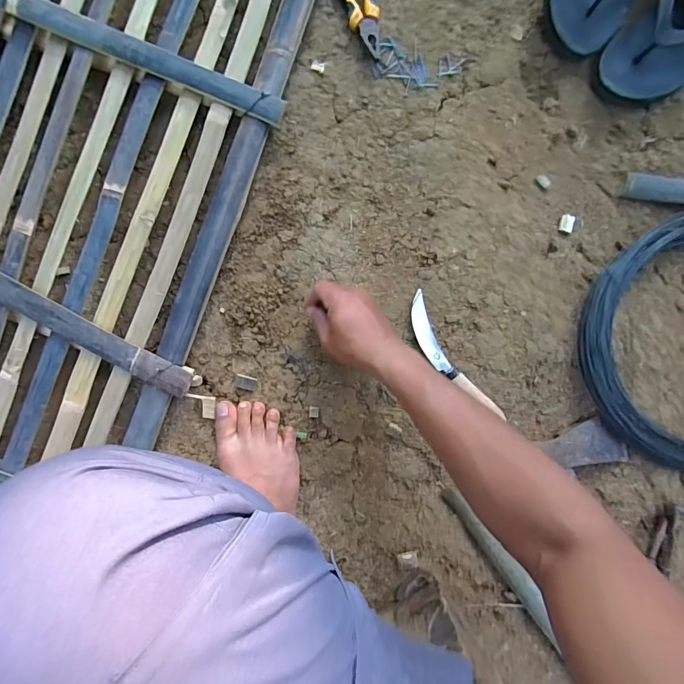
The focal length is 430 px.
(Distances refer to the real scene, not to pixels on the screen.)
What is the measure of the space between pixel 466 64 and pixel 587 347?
0.418m

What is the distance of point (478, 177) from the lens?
2.022 ft

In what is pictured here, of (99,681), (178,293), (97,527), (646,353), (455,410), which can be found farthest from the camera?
(646,353)

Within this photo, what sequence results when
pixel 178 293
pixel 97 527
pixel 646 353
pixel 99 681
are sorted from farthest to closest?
pixel 646 353, pixel 178 293, pixel 97 527, pixel 99 681

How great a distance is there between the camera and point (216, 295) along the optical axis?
57.4 cm

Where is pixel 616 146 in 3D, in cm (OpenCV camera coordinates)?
(37.6, -27.2, 65.3)

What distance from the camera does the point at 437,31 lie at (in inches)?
24.49

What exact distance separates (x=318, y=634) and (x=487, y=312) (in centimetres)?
46.1

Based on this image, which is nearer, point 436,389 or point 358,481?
point 436,389

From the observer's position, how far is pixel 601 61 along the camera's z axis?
2.056 feet

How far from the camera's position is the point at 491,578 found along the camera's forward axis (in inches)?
23.11

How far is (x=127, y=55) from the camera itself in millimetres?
534

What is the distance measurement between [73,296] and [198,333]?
0.550 feet

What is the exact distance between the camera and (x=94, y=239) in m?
0.533

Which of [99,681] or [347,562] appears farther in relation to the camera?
[347,562]

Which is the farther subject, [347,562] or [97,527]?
[347,562]

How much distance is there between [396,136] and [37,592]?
625 mm

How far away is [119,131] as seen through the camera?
0.553 m

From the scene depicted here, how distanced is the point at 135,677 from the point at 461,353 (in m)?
0.505

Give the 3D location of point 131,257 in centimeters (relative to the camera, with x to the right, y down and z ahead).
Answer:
(-27.9, -11.0, 53.6)

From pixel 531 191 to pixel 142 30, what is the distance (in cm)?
57.1

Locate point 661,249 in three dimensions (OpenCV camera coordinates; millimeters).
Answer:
(420, -122, 628)

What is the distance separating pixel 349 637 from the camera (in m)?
0.233
